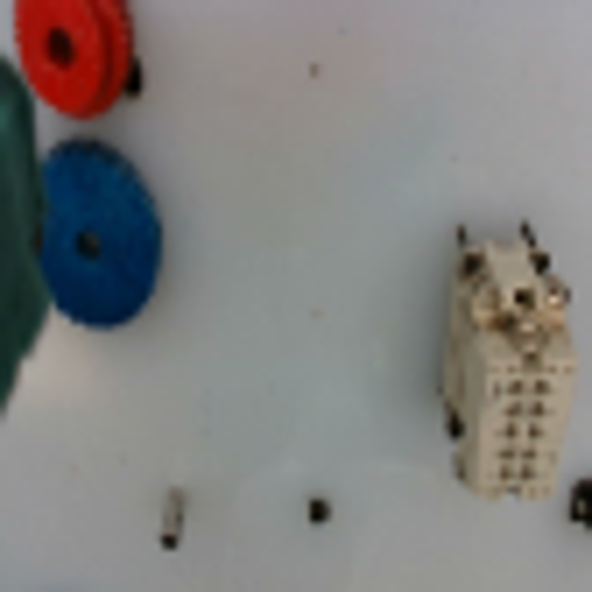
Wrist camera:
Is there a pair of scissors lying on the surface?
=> No, there are no scissors.
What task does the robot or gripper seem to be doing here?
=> It seems to be handling or assembling small parts on a pale surface.
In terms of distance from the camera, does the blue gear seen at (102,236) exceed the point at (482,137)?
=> yes
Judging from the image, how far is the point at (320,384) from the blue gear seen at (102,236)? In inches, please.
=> 5.9 inches
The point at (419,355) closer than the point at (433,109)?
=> no
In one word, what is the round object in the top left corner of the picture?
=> Gear
